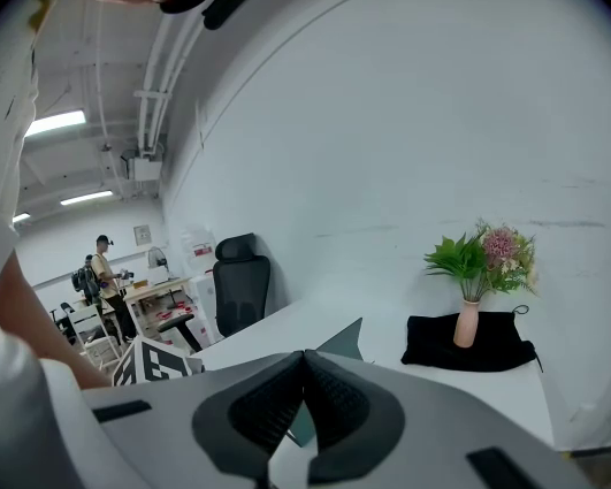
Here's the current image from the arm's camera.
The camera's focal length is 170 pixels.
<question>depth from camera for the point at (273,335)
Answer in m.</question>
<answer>approx. 0.554 metres</answer>
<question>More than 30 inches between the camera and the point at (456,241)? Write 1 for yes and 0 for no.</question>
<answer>0</answer>
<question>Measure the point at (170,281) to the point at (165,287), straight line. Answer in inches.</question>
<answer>approx. 9.9 inches</answer>
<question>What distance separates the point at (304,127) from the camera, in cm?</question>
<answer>approx. 69.6 centimetres</answer>
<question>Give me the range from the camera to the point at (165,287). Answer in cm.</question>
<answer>approx. 208.5 centimetres</answer>
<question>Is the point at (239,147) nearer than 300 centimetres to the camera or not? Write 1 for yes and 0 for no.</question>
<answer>1</answer>
